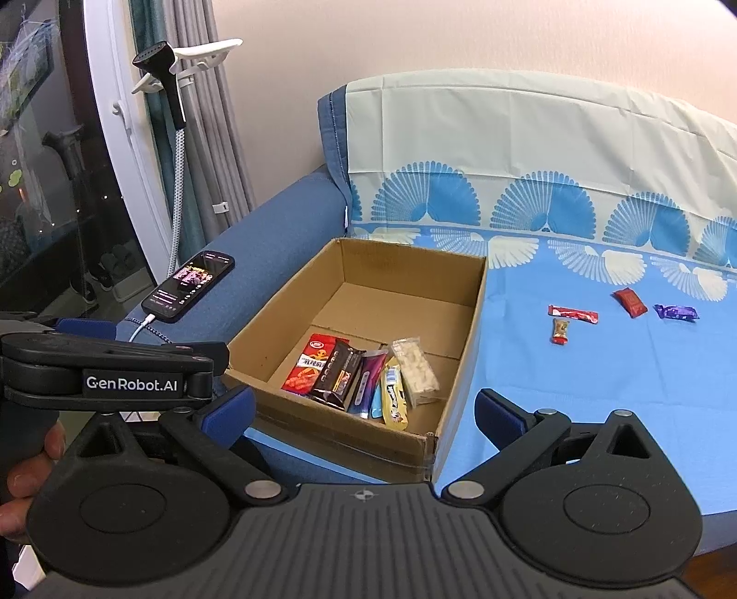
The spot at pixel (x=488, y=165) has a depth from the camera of 721 mm.
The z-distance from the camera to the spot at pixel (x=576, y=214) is 697 mm.
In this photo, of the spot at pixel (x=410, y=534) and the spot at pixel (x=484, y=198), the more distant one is the spot at pixel (x=484, y=198).
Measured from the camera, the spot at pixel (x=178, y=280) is 474 mm away.
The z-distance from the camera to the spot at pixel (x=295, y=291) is 538 mm.
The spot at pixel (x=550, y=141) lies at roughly 644 mm from the camera.
